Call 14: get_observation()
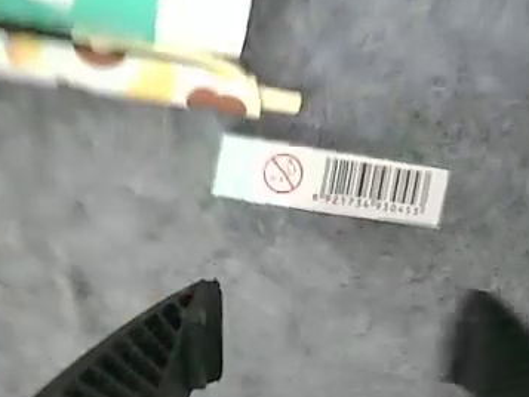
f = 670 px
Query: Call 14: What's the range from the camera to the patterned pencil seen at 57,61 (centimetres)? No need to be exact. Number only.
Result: 17
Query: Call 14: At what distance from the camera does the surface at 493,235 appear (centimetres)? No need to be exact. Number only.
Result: 20
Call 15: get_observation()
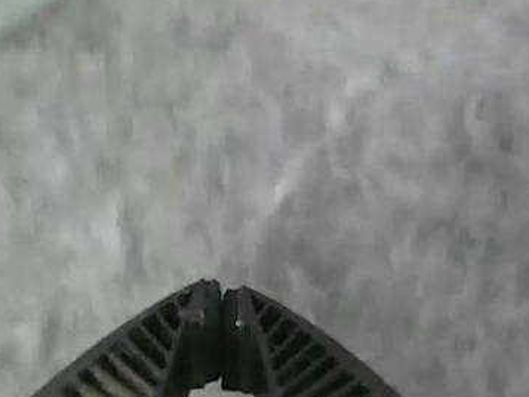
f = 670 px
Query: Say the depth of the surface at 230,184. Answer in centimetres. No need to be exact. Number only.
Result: 15
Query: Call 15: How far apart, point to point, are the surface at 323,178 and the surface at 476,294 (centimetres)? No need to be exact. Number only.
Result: 4
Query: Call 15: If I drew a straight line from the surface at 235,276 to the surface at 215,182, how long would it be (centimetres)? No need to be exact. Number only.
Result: 2
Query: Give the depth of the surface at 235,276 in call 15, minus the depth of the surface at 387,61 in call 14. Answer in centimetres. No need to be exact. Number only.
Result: -4
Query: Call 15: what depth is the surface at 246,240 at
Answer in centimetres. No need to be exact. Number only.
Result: 15
